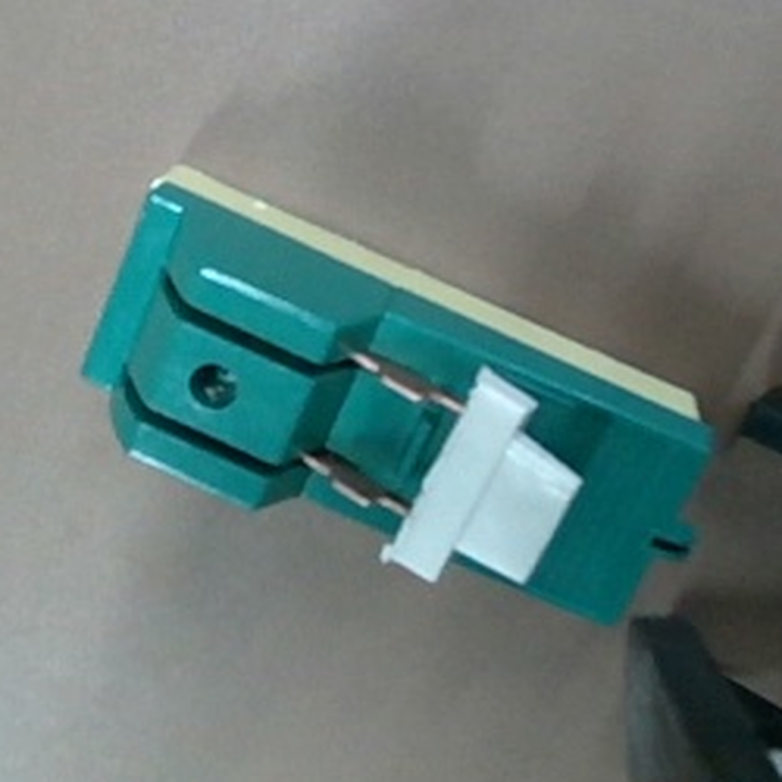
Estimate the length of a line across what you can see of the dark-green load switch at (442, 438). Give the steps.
True size ≈ 12.1 cm
Edge pixels: (113, 291), (686, 548)
Size in the image = √((686 − 113)² + (548 − 291)²) = 628 px
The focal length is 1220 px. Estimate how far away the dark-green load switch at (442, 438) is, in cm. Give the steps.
Distance from the camera = focal length × true size ÷ size in the image = 1220 × 12.1 ÷ 628 = 23.5 cm
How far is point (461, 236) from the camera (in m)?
0.250
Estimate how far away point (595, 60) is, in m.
0.239
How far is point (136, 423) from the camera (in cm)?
22.0
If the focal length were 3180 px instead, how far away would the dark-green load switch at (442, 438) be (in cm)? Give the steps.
Distance from the camera = focal length × true size ÷ size in the image = 3180 × 12.1 ÷ 628 = 61.3 cm
